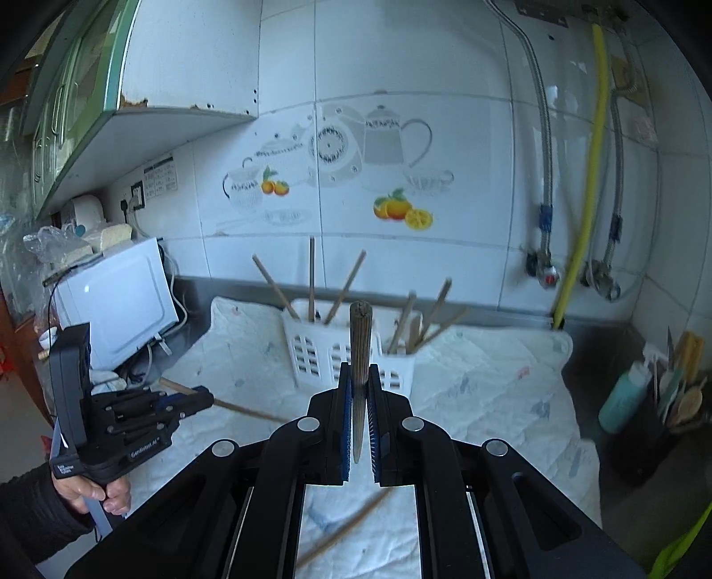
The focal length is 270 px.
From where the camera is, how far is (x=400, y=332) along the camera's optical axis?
361 millimetres

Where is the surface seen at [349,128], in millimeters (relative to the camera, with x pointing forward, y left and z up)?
(392, 9, 292)

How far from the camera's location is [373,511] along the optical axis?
249 millimetres

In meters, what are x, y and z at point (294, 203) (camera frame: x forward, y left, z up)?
(0.482, 0.113, 0.187)

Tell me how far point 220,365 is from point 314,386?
218mm

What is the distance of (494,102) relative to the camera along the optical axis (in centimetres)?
30.0

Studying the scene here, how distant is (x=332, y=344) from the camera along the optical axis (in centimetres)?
36.7

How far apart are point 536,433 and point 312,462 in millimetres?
406

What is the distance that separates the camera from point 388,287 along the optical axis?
0.50 m

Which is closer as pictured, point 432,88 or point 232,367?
point 432,88

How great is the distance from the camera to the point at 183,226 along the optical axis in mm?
596

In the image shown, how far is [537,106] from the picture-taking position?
0.28 meters

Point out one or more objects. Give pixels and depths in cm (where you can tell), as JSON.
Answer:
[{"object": "mat", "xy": [489, 401], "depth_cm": 39.2}, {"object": "tiled wall", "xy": [578, 178]}, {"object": "white appliance", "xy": [116, 303]}, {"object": "teal bottle", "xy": [621, 394]}, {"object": "holder", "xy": [312, 352], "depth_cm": 39.0}]

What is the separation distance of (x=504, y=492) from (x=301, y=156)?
1.694ft

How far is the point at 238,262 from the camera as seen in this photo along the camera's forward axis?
1.928ft

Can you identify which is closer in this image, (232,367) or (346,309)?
(346,309)

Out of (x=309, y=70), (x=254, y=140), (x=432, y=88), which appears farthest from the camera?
(x=254, y=140)

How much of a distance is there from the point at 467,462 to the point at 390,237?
1.402 feet
